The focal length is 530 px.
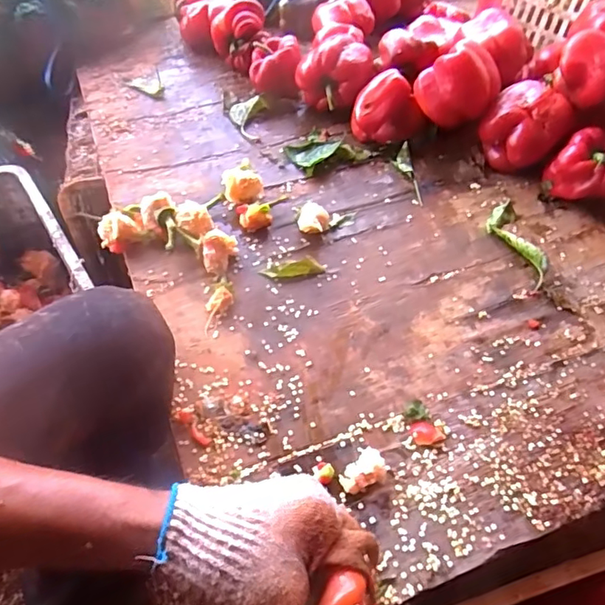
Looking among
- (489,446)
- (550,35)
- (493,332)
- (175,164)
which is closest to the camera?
(489,446)

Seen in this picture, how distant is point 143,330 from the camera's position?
44.4cm

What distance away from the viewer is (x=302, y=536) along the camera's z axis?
0.939 feet

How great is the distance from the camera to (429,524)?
46.4cm

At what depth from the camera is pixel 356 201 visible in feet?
2.26

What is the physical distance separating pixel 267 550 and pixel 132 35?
0.91 m

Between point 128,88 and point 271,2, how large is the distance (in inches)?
12.90

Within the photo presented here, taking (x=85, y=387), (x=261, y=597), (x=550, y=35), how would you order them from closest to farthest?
(x=261, y=597)
(x=85, y=387)
(x=550, y=35)

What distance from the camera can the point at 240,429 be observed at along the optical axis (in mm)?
504

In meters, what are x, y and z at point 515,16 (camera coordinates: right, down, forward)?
(0.352, -0.472, 0.872)

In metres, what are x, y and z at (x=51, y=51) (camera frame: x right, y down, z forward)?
(-0.406, -0.406, 0.853)

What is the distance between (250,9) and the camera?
798 millimetres

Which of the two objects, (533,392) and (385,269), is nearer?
(533,392)

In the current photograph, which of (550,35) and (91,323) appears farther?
(550,35)

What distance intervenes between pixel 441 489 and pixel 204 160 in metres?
0.51

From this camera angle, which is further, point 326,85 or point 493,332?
point 326,85

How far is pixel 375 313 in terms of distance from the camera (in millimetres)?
588

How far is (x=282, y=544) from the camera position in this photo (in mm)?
282

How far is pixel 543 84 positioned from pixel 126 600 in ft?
2.95

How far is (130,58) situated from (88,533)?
32.28 inches

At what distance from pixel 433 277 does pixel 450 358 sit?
10.8 centimetres

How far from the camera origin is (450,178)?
0.73m

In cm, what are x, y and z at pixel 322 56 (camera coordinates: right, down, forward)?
(2.8, -34.8, 74.5)
